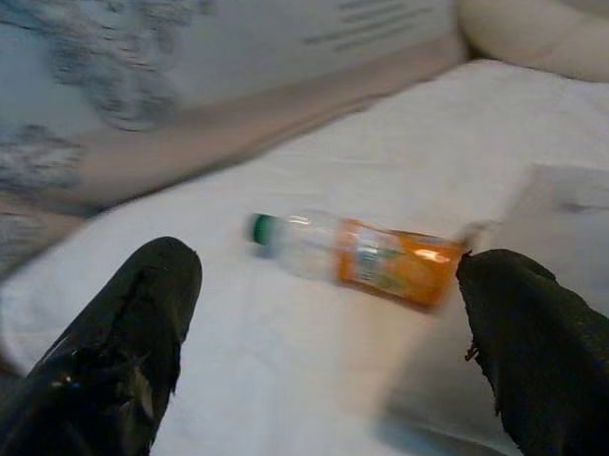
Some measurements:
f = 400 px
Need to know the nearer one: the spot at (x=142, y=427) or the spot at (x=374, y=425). The spot at (x=142, y=427).
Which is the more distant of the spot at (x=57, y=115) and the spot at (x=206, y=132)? The spot at (x=206, y=132).
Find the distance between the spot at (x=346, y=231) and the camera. 35.7 cm.
